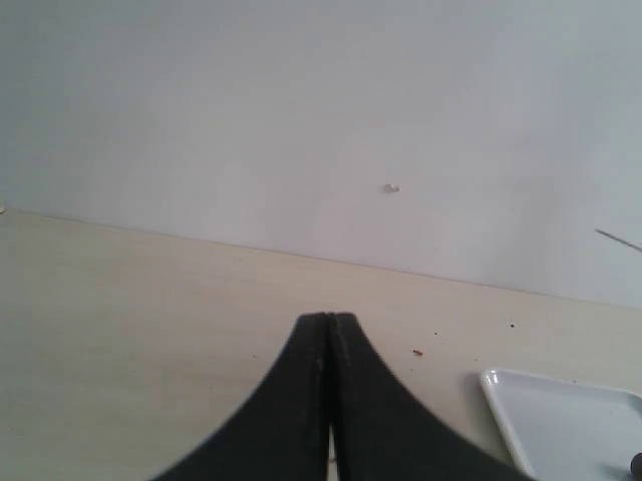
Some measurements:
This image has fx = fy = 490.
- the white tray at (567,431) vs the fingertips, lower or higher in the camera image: Lower.
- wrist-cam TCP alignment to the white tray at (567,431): Right 228 mm, down 276 mm.
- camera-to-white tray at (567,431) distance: 462 mm.
